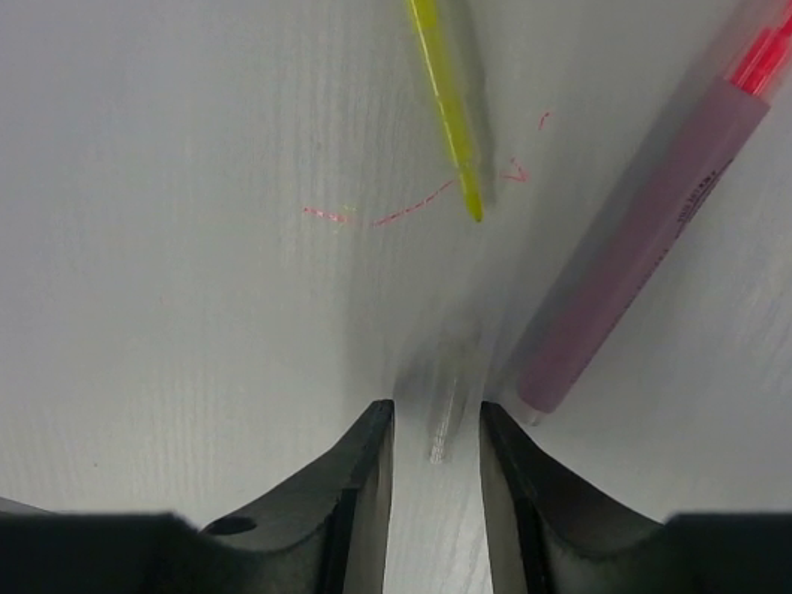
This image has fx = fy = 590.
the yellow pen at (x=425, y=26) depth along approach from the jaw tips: 1.2 in
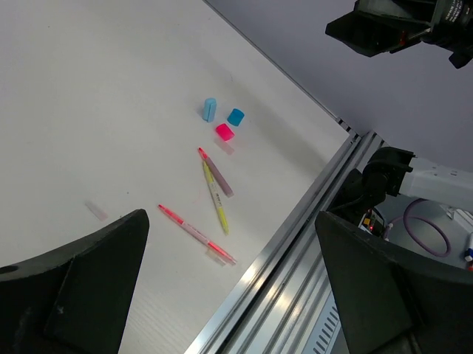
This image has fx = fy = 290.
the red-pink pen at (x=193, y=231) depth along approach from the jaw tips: 5.4 in
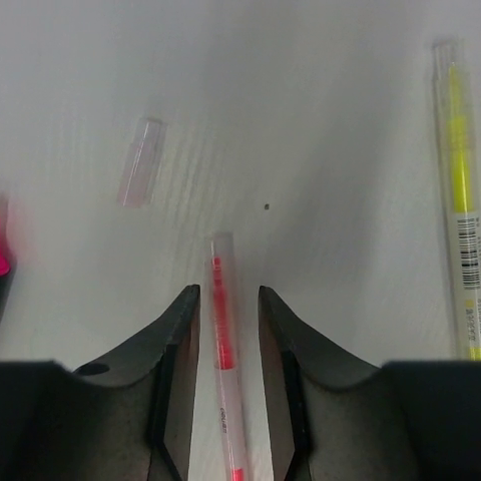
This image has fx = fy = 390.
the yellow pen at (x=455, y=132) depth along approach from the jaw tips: 1.2 in
